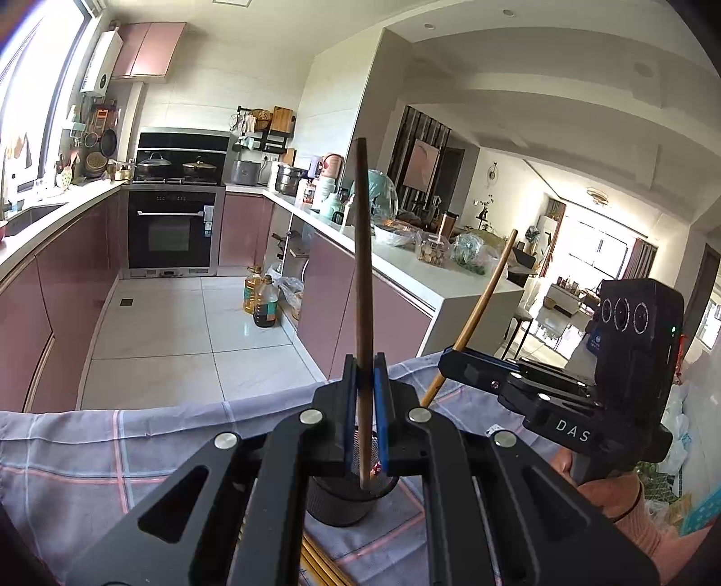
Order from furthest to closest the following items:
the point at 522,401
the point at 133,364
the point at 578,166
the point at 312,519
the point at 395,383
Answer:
1. the point at 578,166
2. the point at 133,364
3. the point at 312,519
4. the point at 522,401
5. the point at 395,383

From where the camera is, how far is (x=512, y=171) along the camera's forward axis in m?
4.572

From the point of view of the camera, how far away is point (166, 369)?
1.132 metres

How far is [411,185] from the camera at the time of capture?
3560 mm

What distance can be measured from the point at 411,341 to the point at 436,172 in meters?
3.665

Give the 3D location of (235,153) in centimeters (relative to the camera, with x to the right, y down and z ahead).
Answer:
(-118.8, -129.9, 218.0)

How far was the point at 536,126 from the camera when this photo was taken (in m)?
2.270

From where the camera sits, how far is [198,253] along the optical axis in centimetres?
198.7

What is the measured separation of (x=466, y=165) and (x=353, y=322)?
13.565 feet

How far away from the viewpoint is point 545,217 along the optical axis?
5.618 meters

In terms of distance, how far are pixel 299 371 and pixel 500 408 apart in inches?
47.30

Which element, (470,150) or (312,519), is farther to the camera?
(470,150)

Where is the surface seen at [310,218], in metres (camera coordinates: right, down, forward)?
(-0.258, -0.362, 1.341)

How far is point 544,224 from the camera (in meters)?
5.643

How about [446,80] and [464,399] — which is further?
[446,80]

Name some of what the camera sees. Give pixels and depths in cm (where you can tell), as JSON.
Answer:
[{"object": "table", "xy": [113, 446]}, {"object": "oven", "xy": [171, 235], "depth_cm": 178.3}]

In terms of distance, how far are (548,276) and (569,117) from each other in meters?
4.734

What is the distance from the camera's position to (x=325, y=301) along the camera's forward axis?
1276mm
